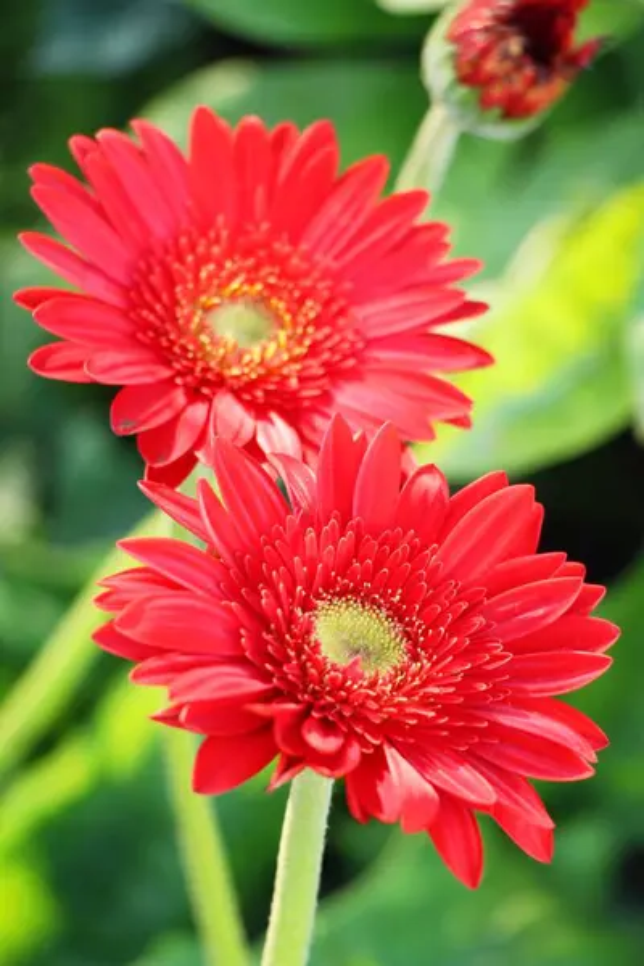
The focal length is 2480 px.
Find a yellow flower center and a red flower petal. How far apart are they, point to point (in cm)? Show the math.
Yellow flower center: at (359, 635), depth ≈ 48.4 cm
Red flower petal: at (176, 620), depth ≈ 44.6 cm
Gap across the image ≈ 3.4 cm
Depth gap = 48.4 − 44.6 = 3.8 cm
Straight-line distance = √(gap across the image² + depth gap²) = √(3.4² + 3.8²) = 5.1 cm
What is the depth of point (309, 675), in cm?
46.7
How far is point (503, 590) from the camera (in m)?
0.480
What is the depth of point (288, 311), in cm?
57.3
